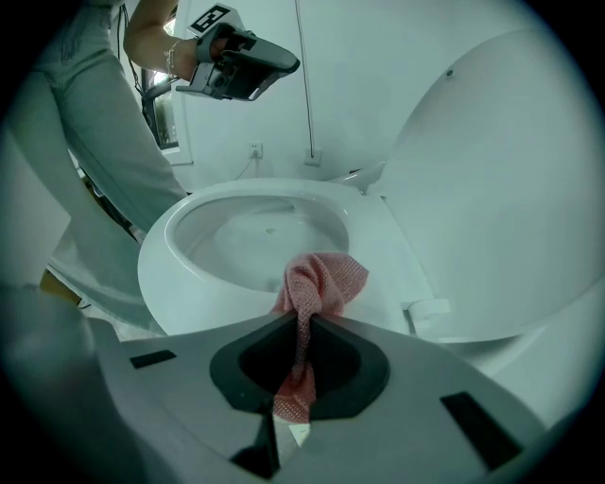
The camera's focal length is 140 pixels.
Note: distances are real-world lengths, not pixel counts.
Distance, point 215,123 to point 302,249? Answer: 968mm.
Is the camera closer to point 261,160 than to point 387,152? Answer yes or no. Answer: No.
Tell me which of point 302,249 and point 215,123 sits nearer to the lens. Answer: Point 302,249.
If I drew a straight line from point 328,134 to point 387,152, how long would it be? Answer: 341mm.
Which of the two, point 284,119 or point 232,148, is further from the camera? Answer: Point 232,148.
